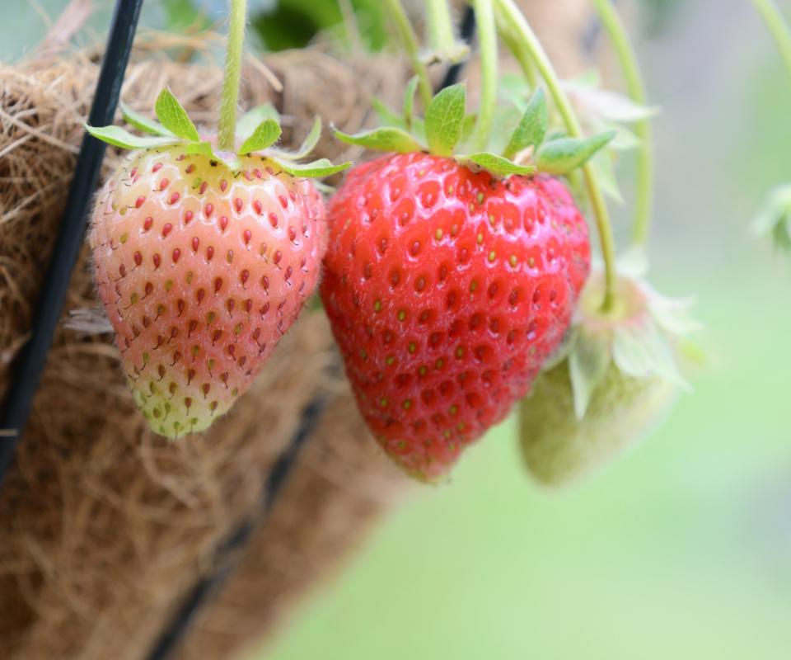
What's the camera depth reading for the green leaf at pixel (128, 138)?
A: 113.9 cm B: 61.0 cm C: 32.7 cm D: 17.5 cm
D
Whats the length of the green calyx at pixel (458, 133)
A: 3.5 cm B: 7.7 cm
A
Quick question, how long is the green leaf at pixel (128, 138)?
1.2 cm
